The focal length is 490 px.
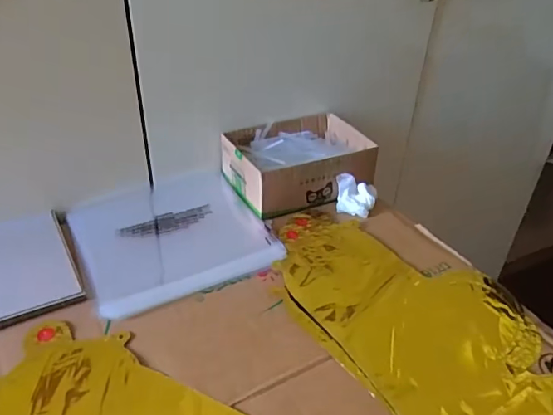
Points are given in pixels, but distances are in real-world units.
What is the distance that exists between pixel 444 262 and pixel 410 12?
0.397m

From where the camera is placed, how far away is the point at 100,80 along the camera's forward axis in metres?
0.665

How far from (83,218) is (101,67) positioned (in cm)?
20.3

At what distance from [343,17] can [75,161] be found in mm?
449

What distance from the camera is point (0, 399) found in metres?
0.423

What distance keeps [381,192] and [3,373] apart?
0.681m

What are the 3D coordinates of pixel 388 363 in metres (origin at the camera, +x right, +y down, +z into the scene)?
(0.106, 0.148, 0.463)

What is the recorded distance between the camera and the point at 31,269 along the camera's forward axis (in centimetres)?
62.2

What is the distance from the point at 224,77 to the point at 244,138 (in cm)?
14.5

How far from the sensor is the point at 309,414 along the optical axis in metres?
0.419

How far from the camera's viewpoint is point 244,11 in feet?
2.513

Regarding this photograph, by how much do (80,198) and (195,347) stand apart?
1.001ft

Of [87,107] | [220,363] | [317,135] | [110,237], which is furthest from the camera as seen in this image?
[317,135]

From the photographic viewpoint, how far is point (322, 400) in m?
0.429

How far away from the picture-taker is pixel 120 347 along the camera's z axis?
0.471 meters

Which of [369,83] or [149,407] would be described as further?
[369,83]

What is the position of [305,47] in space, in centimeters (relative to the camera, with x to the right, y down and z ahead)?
(4.8, -25.5, 78.6)

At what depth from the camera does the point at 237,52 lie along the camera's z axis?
0.786 metres

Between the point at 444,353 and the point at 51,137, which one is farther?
the point at 51,137

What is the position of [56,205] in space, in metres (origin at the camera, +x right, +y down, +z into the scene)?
(-0.285, -0.003, 0.650)

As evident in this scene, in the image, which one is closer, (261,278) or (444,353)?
(444,353)

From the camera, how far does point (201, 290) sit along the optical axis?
21.09 inches

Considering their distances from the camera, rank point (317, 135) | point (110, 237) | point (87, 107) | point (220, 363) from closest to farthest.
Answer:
point (220, 363), point (110, 237), point (87, 107), point (317, 135)
